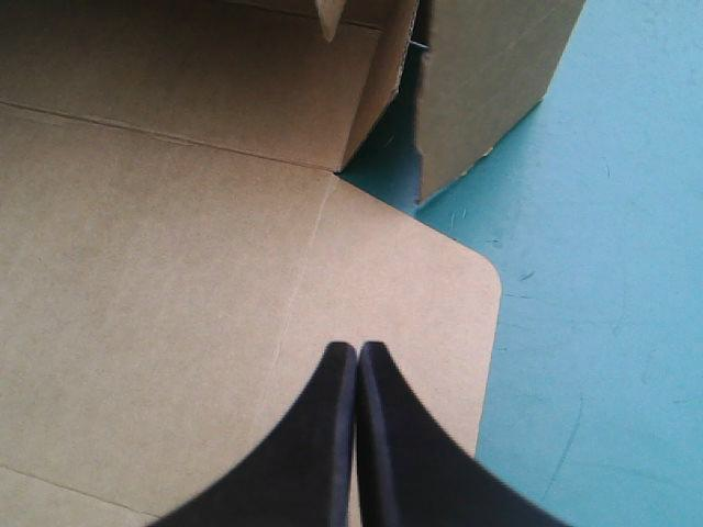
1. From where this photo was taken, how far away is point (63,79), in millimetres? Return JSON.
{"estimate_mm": 319}
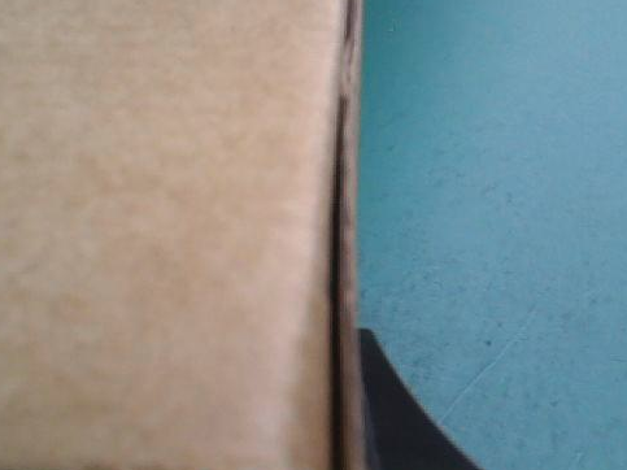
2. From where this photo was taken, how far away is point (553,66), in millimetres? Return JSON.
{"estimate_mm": 317}
